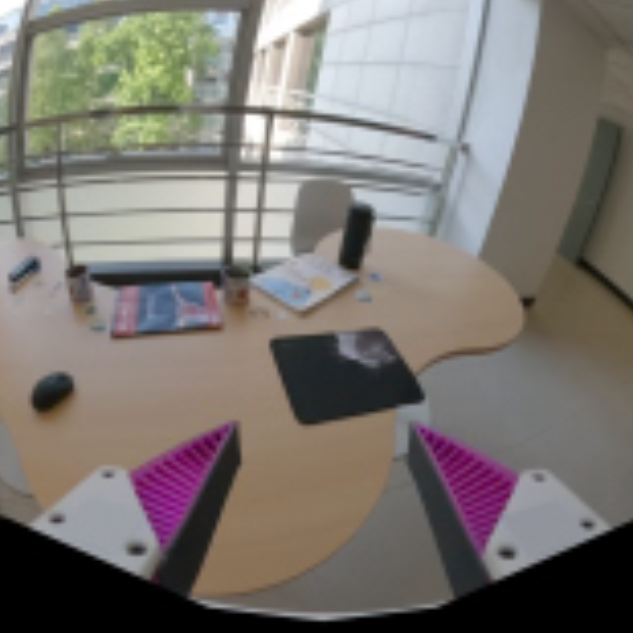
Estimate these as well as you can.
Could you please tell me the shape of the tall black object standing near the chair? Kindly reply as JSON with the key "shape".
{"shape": "cylindrical"}
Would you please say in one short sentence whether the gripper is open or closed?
The gripper is open.
From where this photo was taken, how far away is the small dark mouse located at (51, 390)? Give it in m. Roughly is fine.
0.5 m
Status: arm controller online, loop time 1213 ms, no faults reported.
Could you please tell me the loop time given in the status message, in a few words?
1213 ms
how far between point (471, 185) and the small dark mouse located at (51, 390)
Give it in m. Roughly is fine.
2.5 m
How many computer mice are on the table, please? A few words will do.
One computer mouse
